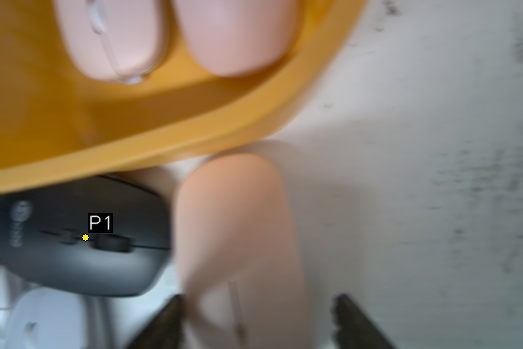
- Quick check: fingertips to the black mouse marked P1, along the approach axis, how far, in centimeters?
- Looking down the gripper's axis, the fingertips are behind the black mouse marked P1 by 1.6 cm.
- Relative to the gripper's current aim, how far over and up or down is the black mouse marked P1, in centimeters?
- Aiming the tool tip at the black mouse marked P1 without moving forward requires 8.2 cm to the left and 2.1 cm up.
